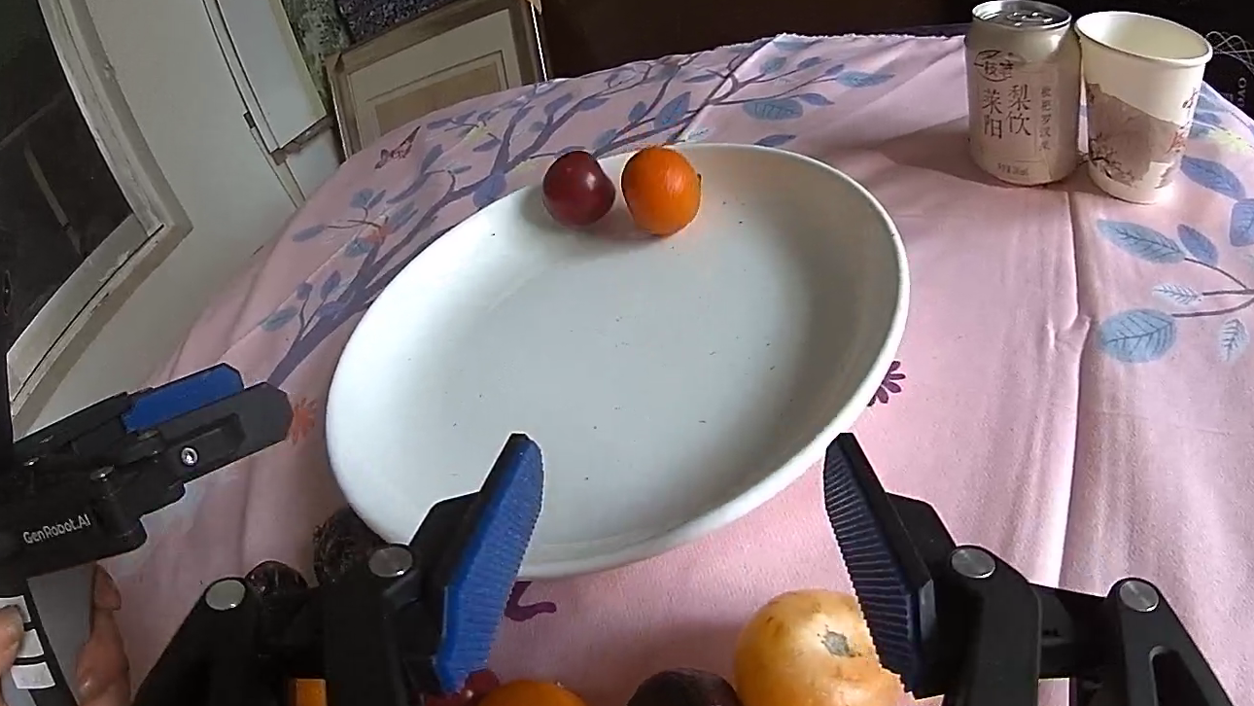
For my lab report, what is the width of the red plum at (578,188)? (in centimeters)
3.7
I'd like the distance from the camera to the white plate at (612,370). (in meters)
0.252
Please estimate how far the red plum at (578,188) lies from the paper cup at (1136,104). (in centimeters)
29.2
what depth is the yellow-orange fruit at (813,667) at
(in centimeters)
11.7
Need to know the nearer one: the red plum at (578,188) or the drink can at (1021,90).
drink can
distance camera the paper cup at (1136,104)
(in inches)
8.3
